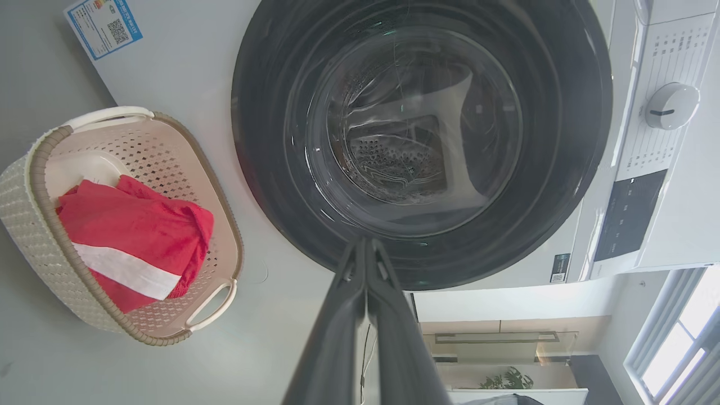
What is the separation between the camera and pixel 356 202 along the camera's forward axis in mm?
449

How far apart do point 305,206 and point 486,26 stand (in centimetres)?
31.3

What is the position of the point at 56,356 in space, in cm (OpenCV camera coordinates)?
(-37.3, 19.3, 31.9)

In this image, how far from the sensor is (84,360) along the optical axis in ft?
1.14

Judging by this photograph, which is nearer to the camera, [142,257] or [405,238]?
[142,257]

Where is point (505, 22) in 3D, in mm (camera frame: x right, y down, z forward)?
(147, -179, 275)

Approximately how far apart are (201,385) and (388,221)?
0.49 meters

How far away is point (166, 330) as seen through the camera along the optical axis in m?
0.34

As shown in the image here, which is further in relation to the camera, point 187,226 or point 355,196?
point 355,196

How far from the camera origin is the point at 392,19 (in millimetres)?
302

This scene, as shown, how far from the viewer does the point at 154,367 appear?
0.45m

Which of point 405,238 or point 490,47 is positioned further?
point 405,238

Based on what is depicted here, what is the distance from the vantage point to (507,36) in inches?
11.14

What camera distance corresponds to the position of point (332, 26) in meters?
0.30

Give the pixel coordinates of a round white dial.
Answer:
[671,106]

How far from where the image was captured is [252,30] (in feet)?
0.97

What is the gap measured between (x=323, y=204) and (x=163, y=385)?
0.41m

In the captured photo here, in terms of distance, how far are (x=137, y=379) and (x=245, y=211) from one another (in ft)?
0.99
